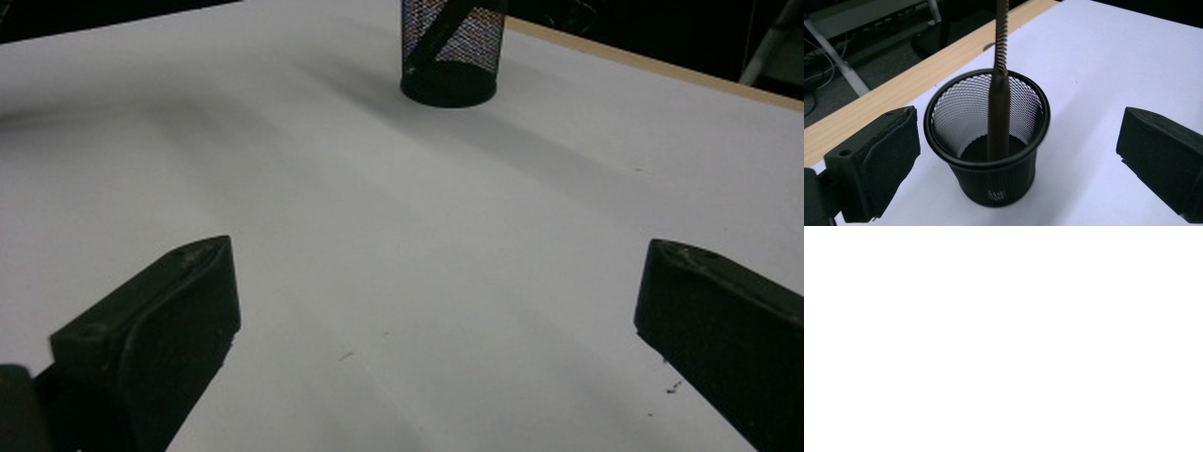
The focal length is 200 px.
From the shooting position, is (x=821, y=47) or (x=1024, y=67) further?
(x=821, y=47)

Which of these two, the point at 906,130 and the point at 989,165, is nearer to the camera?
the point at 906,130

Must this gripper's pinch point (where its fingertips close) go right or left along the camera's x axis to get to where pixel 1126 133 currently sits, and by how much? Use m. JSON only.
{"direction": "right", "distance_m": 0.043}

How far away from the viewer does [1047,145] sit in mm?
236

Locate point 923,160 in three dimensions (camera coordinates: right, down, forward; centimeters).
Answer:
(-9.2, 5.4, 23.2)

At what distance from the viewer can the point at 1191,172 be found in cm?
6.2

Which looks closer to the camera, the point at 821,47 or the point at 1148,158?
the point at 1148,158

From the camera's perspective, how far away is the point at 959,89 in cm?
17.3

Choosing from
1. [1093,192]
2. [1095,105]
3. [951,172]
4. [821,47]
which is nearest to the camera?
[1093,192]

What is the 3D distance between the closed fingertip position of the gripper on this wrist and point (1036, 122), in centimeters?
5.5

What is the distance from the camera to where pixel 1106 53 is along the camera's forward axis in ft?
1.114

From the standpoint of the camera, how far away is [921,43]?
811 mm

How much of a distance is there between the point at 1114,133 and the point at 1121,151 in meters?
0.172

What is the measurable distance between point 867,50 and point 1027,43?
166.9cm

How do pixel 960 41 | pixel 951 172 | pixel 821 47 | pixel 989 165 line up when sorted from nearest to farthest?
1. pixel 989 165
2. pixel 951 172
3. pixel 960 41
4. pixel 821 47

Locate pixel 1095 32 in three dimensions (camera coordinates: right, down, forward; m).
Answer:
(0.172, -0.151, 0.381)

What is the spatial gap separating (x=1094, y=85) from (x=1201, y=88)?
142 millimetres

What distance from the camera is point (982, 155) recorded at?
226mm

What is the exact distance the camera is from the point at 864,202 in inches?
2.40

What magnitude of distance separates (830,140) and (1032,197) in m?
0.282

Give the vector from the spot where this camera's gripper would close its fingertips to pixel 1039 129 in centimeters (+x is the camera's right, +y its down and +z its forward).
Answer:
(1.5, 0.4, 2.3)

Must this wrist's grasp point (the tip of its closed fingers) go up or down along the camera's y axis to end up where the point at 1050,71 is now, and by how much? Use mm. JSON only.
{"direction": "up", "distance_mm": 72}

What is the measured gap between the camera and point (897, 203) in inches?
7.99

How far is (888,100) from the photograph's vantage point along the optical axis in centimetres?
32.2

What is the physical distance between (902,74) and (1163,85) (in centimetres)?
41.6

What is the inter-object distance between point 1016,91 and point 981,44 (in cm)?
26.6

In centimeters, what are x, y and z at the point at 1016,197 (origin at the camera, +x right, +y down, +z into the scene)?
(1.2, 7.9, 19.1)
